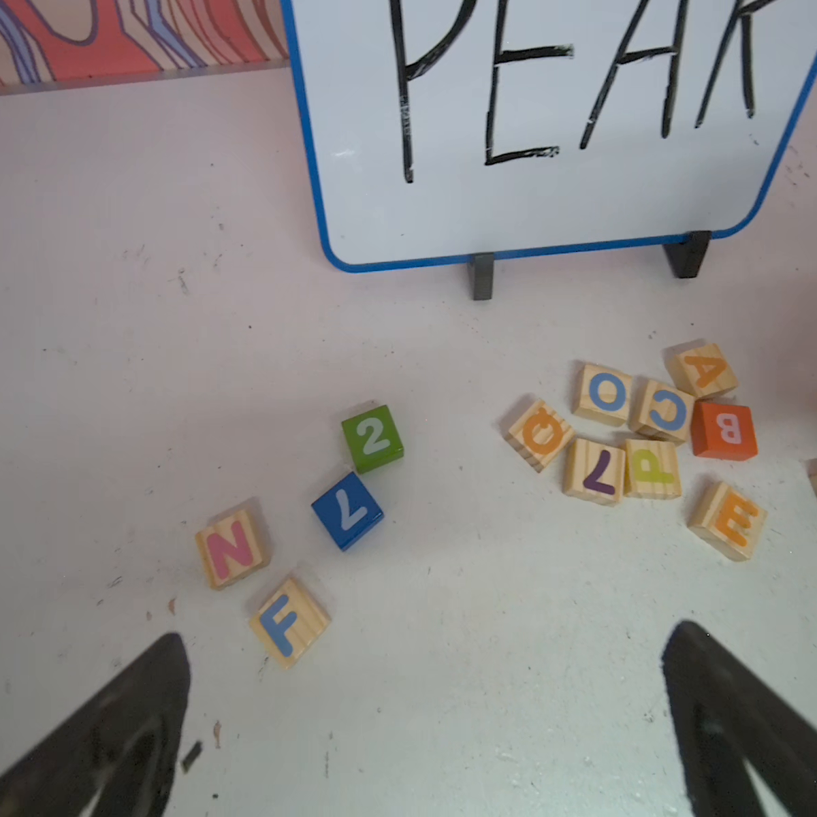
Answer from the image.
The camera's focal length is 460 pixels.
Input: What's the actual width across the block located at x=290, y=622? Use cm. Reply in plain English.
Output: Just about 3 cm.
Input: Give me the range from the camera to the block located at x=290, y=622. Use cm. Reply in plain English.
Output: Looks like 23 cm.
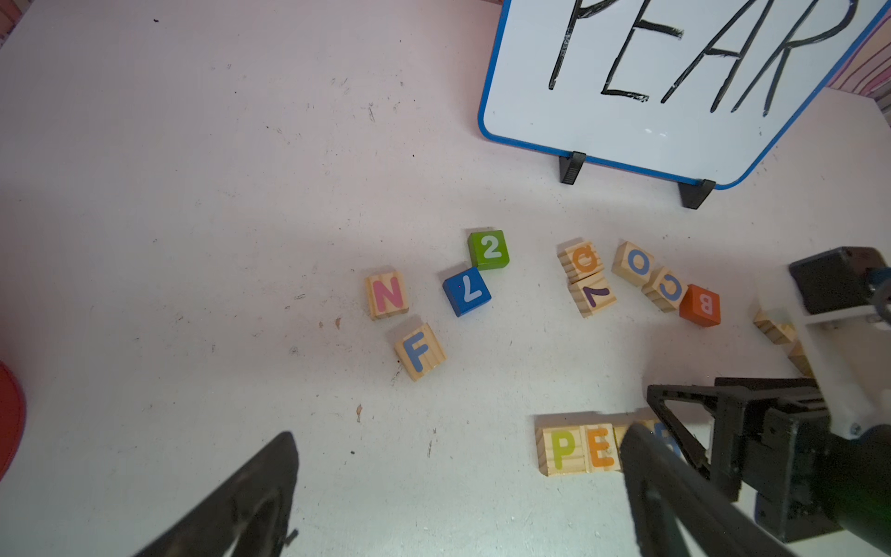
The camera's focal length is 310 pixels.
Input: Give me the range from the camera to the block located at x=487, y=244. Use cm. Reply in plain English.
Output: Looks like 27 cm.
